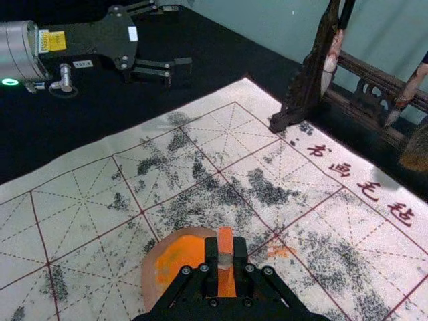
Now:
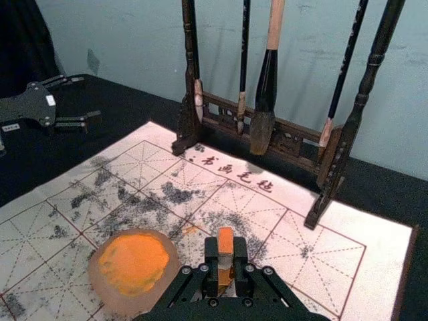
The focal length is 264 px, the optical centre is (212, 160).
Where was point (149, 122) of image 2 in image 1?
[245, 78]
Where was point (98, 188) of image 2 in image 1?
[171, 155]
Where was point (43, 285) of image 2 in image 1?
[91, 269]
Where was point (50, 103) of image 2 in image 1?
[132, 37]
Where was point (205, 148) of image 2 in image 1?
[314, 131]
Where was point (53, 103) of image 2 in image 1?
[135, 38]
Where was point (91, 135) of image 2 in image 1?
[173, 84]
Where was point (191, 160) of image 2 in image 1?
[293, 143]
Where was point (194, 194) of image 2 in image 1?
[290, 197]
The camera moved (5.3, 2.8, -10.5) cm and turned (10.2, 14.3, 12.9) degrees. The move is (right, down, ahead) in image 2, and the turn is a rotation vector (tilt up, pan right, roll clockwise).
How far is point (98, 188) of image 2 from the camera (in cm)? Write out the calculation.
Match in image 1: (171, 155)
Lens distortion: small
With the camera's turn undone = (171, 155) rotated by (-10.2, -14.3, -12.9) degrees = (104, 222)
Parallax in y = 222 − 188 = 34 px
Pixels from centre = 222 − 160 = 62 px
Depth = (focal length × move down − pixels from centre × move ahead) ÷ parallax = (264 × 2.8 − 62 × (-10.5)) ÷ 34 = (739.2 − (-651)) ÷ 34 = 1390.2 ÷ 34 = 40.9 cm
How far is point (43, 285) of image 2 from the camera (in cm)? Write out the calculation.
Match in image 1: (91, 269)
Lens distortion: small
With the camera's turn undone = (91, 269) rotated by (-10.2, -14.3, -12.9) degrees = (22, 395)
Parallax in y = 395 − 285 = 110 px
Pixels from centre = 395 − 160 = 235 px
Depth = (focal length × move down − pixels from centre × move ahead) ÷ parallax = (264 × 2.8 − 235 × (-10.5)) ÷ 110 = (739.2 − (-2467.5)) ÷ 110 = 3206.7 ÷ 110 = 29.2 cm
